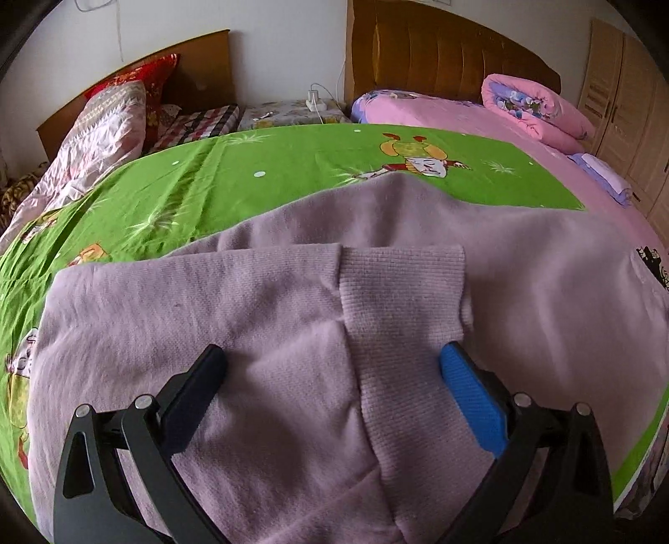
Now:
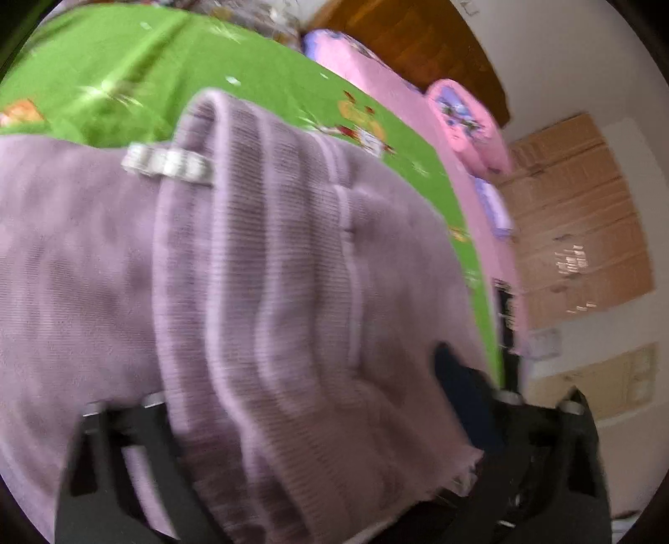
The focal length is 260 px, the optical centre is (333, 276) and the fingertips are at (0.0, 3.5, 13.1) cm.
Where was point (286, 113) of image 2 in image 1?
[320, 178]
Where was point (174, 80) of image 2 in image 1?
[207, 195]
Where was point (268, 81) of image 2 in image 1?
[299, 162]
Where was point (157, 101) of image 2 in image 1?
[192, 216]
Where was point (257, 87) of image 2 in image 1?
[287, 169]
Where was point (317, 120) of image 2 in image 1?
[357, 170]
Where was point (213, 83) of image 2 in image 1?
[241, 183]
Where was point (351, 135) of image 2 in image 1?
[403, 168]
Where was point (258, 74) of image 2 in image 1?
[288, 160]
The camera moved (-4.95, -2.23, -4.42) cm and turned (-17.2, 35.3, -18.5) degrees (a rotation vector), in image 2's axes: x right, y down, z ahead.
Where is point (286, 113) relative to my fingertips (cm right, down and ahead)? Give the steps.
In image 1: (320, 178)
Lens distortion: too large to triangulate
Depth ≈ 20.0 cm
Right of the camera ≈ -4.3 cm
Down from the camera ≈ -14.9 cm
From the fingertips = (right, down, depth) - fingertips = (-4.3, -14.9, 20.0) - (0.0, 3.5, 13.1) = (-4.3, -18.4, 6.9) cm
Between the fingers? no
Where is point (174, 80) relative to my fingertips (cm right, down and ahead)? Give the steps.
In image 1: (207, 195)
Lens distortion: too large to triangulate
Depth ≈ 12.6 cm
Right of the camera ≈ -12.1 cm
Down from the camera ≈ -14.9 cm
From the fingertips = (right, down, depth) - fingertips = (-12.1, -14.9, 12.6) - (0.0, 3.5, 13.1) = (-12.1, -18.4, -0.5) cm
Between the fingers? no
